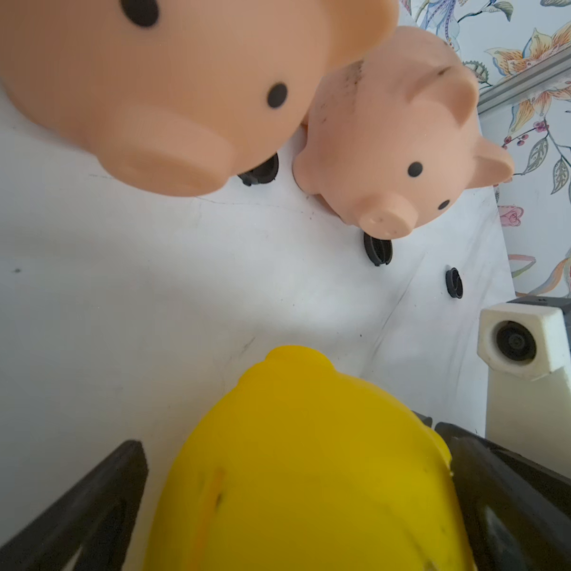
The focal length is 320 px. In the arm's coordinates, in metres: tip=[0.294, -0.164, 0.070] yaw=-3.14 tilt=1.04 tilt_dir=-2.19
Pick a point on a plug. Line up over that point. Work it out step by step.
Plug: pixel (378, 249)
Spot straight below the gripper: (199, 437)
Error right in the picture ≈ 0.145 m
Error up in the picture ≈ 0.121 m
Picture right, in the arm's axes = (cos(yaw), sin(yaw)) = (cos(-3.14), sin(-3.14)) = (-1.000, -0.002)
Picture up, in the arm's axes = (-sin(yaw), cos(yaw)) = (0.002, -1.000)
Move = error right × picture right + error up × picture up = 0.145 × (-1.000, -0.002) + 0.121 × (0.002, -1.000) = (-0.145, -0.121) m
Target = tip + move = (0.294, -0.164) + (-0.145, -0.121) = (0.149, -0.285) m
Distance to move = √((-0.145)² + (-0.121)²) = 0.189 m
Lined up already (within 0.02 m)? 0.189 ≥ 0.02, so no
